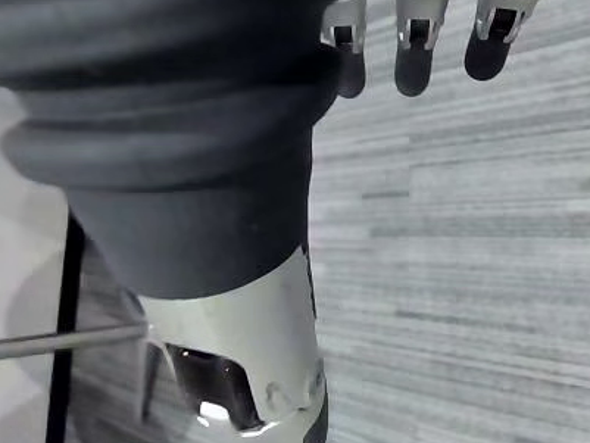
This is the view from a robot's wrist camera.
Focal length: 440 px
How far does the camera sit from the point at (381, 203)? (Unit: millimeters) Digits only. 715
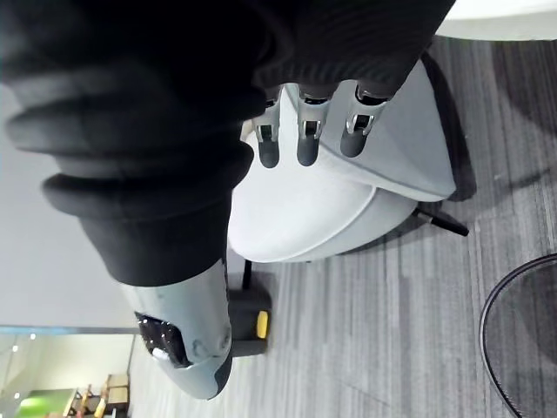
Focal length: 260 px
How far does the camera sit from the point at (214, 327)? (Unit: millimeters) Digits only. 70
